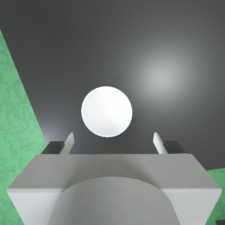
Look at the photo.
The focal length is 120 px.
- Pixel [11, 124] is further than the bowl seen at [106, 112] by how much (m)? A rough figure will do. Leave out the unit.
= 0.80
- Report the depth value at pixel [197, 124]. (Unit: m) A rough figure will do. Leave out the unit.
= 0.24
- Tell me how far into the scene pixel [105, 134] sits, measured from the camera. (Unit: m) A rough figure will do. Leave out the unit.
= 0.24
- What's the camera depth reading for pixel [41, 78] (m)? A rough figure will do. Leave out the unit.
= 0.26
